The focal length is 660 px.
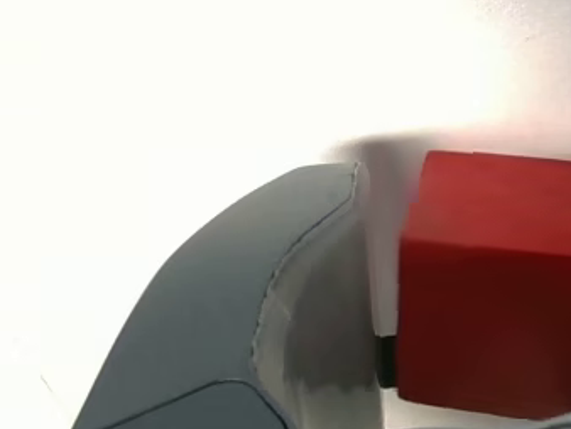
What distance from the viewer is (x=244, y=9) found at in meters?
0.148

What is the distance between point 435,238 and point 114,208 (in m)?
0.103

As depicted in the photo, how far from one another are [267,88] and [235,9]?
1.9 cm

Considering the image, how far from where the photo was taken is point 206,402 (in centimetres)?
7.6

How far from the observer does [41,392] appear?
23.6 centimetres

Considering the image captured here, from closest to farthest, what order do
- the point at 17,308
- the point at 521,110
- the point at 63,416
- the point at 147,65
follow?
the point at 521,110 < the point at 147,65 < the point at 17,308 < the point at 63,416

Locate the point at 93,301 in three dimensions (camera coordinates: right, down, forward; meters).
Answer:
(-0.057, 0.026, 0.207)

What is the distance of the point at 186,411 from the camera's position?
0.247ft

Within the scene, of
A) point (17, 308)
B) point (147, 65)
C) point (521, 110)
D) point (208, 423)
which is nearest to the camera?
point (208, 423)

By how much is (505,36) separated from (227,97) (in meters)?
0.065

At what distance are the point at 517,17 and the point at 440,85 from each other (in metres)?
0.021

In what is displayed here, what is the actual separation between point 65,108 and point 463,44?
0.333 feet

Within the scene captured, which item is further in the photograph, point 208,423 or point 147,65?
point 147,65

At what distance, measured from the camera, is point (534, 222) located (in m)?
0.117

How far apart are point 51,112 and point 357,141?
8.0 cm

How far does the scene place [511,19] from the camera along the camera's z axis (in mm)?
131

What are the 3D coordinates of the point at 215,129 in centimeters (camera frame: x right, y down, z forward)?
(-1.7, -2.1, 16.5)

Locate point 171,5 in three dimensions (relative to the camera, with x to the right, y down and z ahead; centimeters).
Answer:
(-2.5, -4.7, 15.3)

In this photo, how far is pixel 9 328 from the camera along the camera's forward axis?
224 mm

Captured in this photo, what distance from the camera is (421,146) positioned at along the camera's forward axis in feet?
0.493

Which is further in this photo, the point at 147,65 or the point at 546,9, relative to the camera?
the point at 147,65

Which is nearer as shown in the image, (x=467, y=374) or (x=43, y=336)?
(x=467, y=374)

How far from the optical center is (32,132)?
0.598 ft
